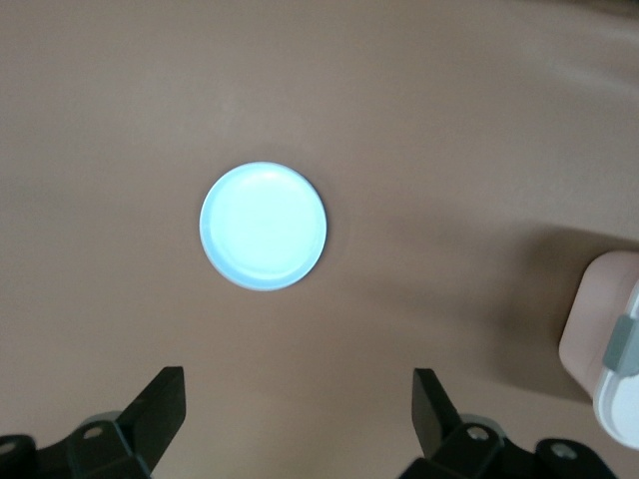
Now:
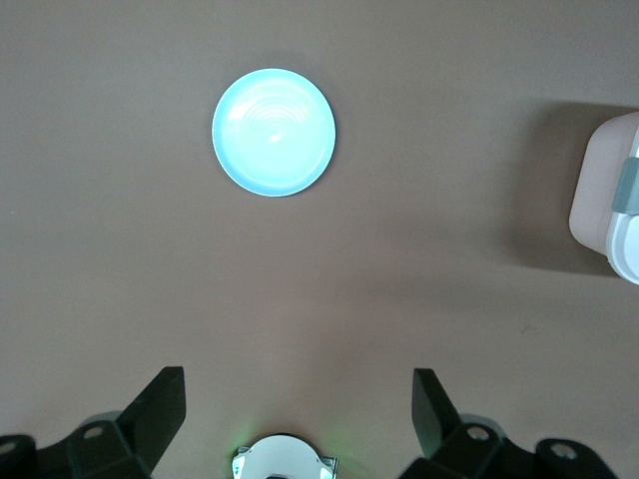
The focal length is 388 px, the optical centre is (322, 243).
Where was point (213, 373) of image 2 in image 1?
[176, 455]
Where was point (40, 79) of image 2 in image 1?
[35, 144]
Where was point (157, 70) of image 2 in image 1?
[153, 148]
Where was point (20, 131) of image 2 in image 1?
[8, 191]
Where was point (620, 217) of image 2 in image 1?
[610, 373]
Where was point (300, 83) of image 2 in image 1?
[295, 179]
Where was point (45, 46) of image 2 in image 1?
[45, 114]
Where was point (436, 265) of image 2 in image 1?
hidden
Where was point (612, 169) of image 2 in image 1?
[606, 312]
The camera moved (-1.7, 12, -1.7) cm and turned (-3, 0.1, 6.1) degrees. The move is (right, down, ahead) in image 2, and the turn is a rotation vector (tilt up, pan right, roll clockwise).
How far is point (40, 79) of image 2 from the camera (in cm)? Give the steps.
Match in image 1: (35, 144)
Lens distortion: small
Corrected for the turn = (35, 144) rotated by (3, -0.1, -6.1) degrees = (20, 154)
Parallax in y = 154 - 79 = 75 px
Pixels from centre = 154 - 243 = -89 px
Depth = (focal length × move down - pixels from centre × move ahead) / parallax = (388 × 12 - (-89) × (-1.7)) / 75 = (4656 - 151.3) / 75 = 4504.7 / 75 = 60.1 cm
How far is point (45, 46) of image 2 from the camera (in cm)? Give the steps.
Match in image 1: (45, 114)
Lens distortion: small
Corrected for the turn = (45, 114) rotated by (3, -0.1, -6.1) degrees = (26, 122)
Parallax in y = 122 - 46 = 76 px
Pixels from centre = 122 - 243 = -121 px
Depth = (focal length × move down - pixels from centre × move ahead) / parallax = (388 × 12 - (-121) × (-1.7)) / 76 = (4656 - 205.7) / 76 = 4450.3 / 76 = 58.6 cm
